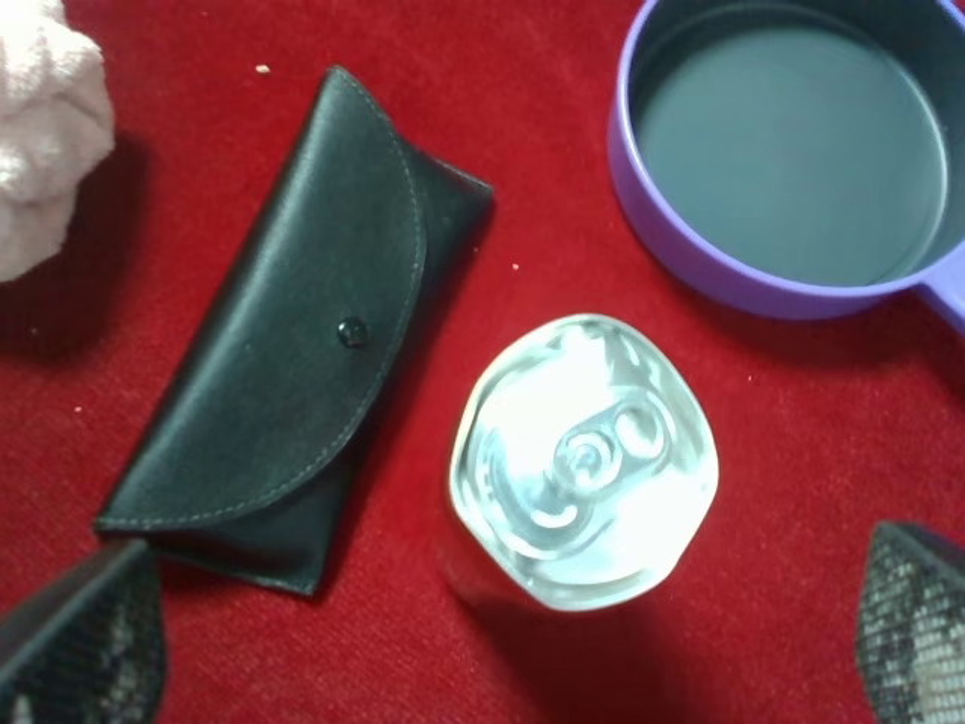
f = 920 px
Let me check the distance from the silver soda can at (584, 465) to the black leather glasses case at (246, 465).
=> 0.146 m
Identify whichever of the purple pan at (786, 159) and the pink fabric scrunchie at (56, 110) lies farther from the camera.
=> The purple pan
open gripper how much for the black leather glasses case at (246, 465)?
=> 0.061 m
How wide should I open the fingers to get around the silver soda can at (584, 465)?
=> 0.051 m
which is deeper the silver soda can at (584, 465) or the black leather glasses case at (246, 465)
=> The black leather glasses case
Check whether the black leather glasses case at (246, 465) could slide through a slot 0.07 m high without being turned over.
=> Yes
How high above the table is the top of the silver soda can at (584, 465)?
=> 0.150 m
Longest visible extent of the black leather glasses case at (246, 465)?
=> 0.160 m
